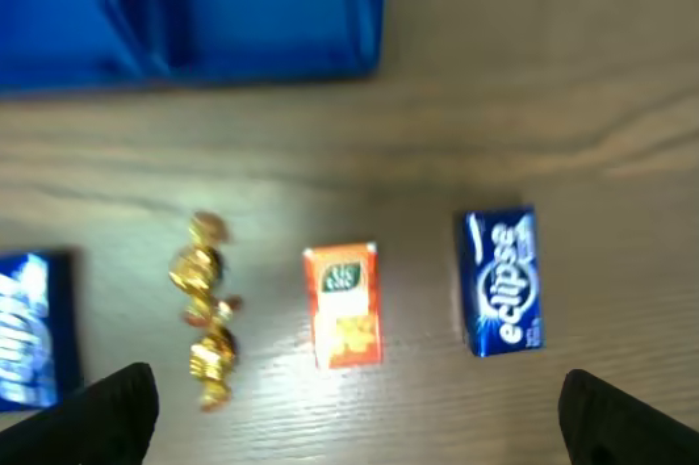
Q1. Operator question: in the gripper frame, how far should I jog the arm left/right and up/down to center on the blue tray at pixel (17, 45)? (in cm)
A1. Left 16.6 centimetres and up 6.7 centimetres

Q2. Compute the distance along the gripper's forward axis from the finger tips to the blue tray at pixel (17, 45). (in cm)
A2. 13.9 centimetres

